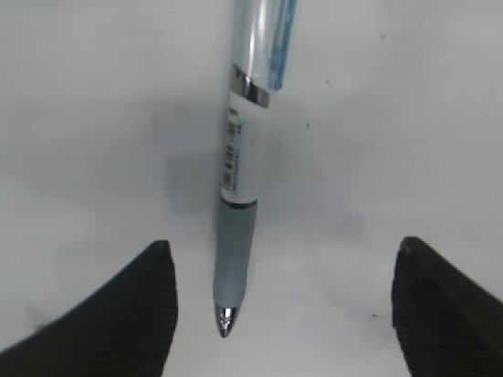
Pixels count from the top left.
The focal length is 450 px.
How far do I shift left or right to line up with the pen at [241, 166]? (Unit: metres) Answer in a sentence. Seen from the wrist camera, the pen at [241, 166] is offset from the fingertips by 0.012m left.
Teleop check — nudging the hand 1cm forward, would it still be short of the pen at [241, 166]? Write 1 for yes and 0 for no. 1
